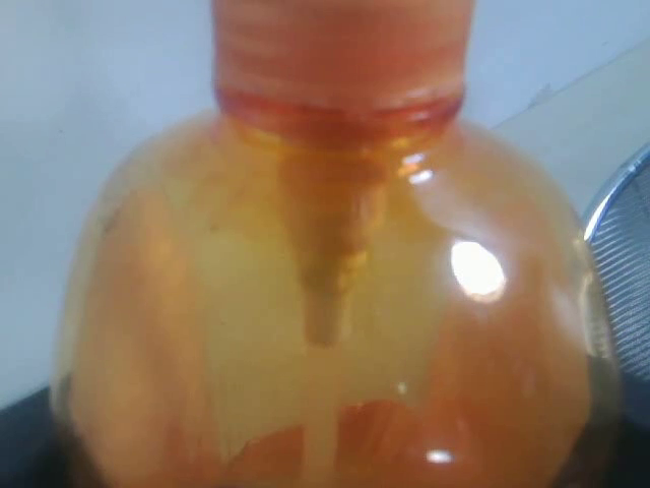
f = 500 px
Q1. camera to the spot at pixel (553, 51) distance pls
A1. 38.1 cm.

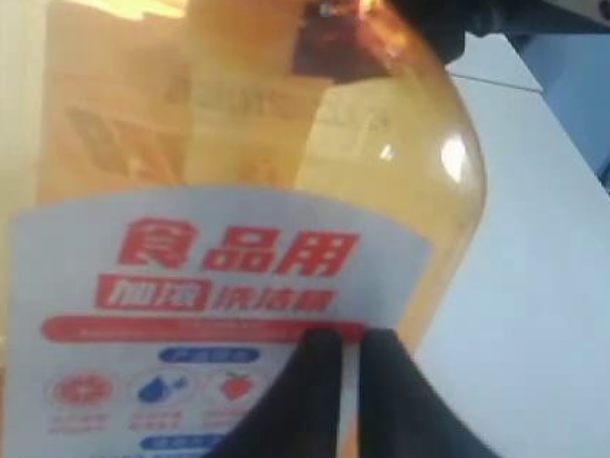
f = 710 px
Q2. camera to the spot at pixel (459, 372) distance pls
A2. 35.1 cm.

